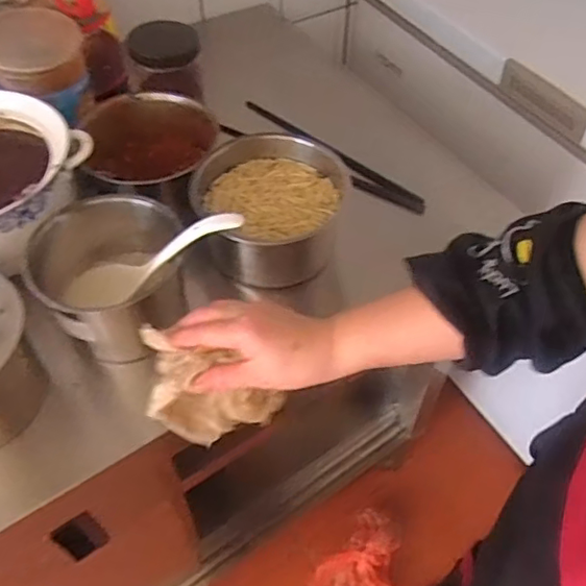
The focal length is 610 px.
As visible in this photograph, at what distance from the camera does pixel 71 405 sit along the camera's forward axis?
66.0cm

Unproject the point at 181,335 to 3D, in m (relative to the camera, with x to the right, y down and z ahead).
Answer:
(-0.083, 0.031, 0.484)

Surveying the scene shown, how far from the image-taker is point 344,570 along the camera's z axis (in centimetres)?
114.2

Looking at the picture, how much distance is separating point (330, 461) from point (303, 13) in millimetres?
790

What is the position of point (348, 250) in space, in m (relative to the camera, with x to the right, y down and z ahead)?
(0.081, -0.061, 0.844)

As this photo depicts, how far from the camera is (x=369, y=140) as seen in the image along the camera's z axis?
86.5 centimetres

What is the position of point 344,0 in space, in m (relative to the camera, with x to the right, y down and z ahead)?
(0.093, -0.516, 1.021)

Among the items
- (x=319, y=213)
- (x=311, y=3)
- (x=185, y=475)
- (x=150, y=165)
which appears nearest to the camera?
(x=319, y=213)

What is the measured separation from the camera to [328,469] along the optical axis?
3.656ft

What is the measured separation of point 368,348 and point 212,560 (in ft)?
2.340

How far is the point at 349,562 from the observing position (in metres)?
1.139

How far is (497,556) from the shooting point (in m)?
0.328

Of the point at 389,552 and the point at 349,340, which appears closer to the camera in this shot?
the point at 349,340

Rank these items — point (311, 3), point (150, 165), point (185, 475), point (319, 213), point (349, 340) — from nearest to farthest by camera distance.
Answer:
point (349, 340)
point (319, 213)
point (150, 165)
point (185, 475)
point (311, 3)

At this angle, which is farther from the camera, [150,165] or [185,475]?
[185,475]

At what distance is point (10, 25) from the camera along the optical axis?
62.1 centimetres

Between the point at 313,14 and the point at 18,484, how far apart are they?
828 millimetres

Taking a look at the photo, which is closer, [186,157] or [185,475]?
[186,157]

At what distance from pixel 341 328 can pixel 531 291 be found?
0.140m

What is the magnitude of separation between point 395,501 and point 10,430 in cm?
78.9

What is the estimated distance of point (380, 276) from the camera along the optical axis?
0.860 metres

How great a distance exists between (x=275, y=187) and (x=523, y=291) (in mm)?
330

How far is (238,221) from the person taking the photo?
1.704 ft
